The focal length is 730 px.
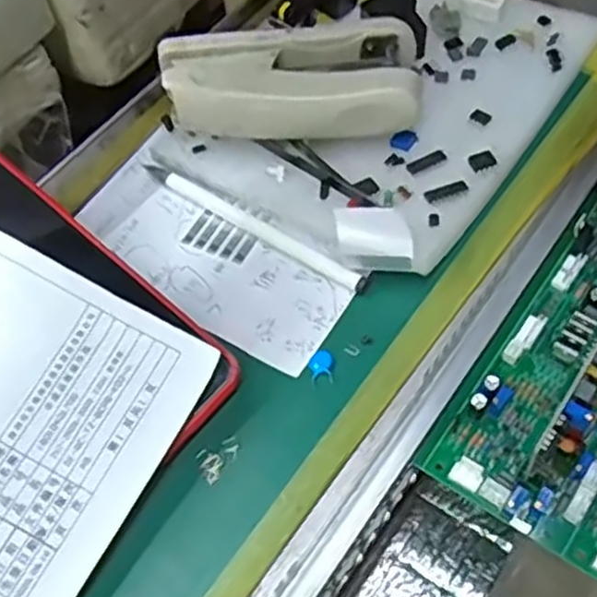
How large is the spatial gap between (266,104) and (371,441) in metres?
0.155

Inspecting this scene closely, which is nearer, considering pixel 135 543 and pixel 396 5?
pixel 135 543

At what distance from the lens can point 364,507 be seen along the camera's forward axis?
0.277 meters

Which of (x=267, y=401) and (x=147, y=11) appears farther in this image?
(x=147, y=11)

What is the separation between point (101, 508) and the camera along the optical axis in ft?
0.876

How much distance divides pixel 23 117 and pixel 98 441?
22.2 centimetres

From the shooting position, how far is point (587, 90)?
1.180 ft

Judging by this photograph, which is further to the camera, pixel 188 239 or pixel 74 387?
pixel 188 239

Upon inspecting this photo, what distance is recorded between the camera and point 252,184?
35.0 cm

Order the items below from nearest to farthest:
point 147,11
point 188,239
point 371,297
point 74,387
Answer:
point 74,387 < point 371,297 < point 188,239 < point 147,11

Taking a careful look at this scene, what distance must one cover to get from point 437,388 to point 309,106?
13.5cm

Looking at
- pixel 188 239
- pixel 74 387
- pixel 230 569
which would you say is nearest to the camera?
pixel 230 569

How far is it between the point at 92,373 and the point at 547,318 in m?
0.190

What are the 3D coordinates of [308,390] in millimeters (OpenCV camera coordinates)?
(4, 37, 295)

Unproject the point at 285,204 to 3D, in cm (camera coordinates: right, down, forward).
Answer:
(-0.6, -4.3, 34.1)

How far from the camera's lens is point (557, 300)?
320mm

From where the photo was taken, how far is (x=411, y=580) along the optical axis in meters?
0.355

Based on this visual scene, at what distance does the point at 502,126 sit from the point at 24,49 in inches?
10.26

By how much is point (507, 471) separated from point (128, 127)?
242mm

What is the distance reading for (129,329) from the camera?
11.39 inches

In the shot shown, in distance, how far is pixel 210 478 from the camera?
279mm

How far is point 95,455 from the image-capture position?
0.900ft

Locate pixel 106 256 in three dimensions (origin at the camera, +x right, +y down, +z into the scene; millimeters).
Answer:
(-79, -17, 307)
